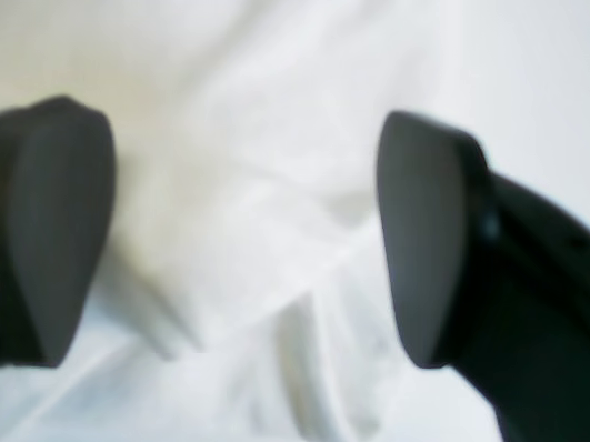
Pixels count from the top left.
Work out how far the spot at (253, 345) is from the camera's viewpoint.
20.3 centimetres

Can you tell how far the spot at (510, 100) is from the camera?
21.6 centimetres

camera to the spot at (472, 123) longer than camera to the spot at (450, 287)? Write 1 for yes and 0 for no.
1

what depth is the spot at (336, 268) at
20.5 centimetres

